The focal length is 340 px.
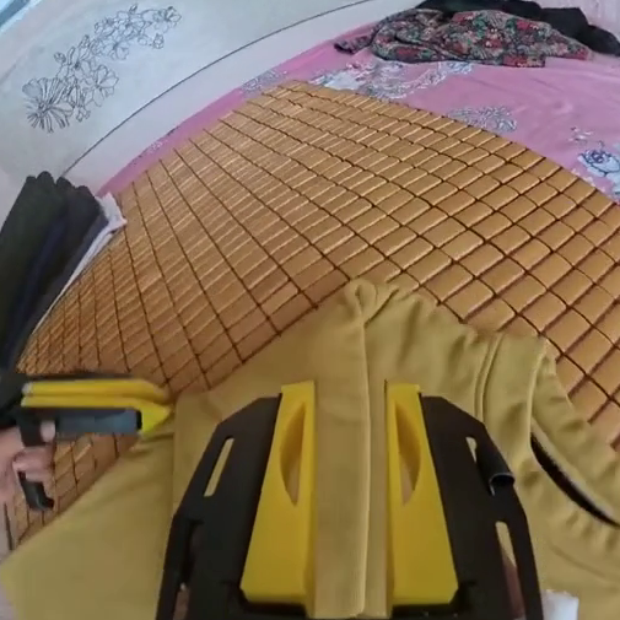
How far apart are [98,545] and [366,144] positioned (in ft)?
1.86

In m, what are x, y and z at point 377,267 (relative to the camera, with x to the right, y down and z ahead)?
(0.060, -0.040, 0.311)

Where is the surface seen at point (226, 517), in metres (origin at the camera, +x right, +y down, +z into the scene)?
(-0.020, 0.045, 0.066)

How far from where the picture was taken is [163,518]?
0.793ft

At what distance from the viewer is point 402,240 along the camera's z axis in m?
0.32

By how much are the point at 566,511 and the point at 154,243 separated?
0.58 metres

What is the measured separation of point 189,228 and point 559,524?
53.0 cm

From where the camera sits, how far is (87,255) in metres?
0.56

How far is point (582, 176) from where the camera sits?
0.30 meters

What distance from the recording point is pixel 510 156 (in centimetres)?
34.7

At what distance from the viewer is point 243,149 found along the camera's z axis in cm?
58.6

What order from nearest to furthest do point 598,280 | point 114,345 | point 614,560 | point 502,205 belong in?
point 614,560, point 598,280, point 502,205, point 114,345

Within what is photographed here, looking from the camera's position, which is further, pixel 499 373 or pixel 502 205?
pixel 502 205

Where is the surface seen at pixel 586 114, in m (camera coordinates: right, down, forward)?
(0.380, -0.313, 0.365)

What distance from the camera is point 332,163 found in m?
0.45

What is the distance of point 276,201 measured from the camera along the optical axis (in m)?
0.44

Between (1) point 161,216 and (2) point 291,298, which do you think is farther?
(1) point 161,216

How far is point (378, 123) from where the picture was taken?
480mm

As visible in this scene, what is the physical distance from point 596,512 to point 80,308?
26.77 inches

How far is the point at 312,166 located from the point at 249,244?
15.1 centimetres

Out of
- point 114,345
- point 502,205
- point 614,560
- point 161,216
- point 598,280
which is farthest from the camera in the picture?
point 161,216

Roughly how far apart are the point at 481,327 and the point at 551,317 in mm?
57

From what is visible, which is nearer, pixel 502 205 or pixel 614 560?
pixel 614 560
